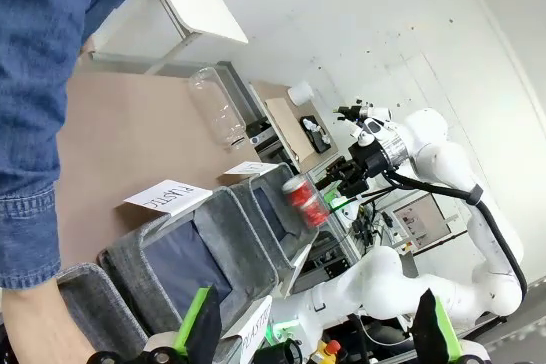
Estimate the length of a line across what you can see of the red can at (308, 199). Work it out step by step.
True span ≈ 7.1 cm
Opposite edges: (297, 208), (317, 193)
Span in pixels = sqrt((317 - 297)^2 + (208 - 193)^2) = 25 px
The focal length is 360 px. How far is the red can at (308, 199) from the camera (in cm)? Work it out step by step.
Depth = focal length * true span / span in pixels = 360 * 7.1 / 25 = 102.2 cm
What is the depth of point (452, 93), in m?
2.877
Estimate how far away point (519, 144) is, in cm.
278.6
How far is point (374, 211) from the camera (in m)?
2.670
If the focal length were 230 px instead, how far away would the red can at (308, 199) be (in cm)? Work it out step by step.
Depth = focal length * true span / span in pixels = 230 * 7.1 / 25 = 65.3 cm
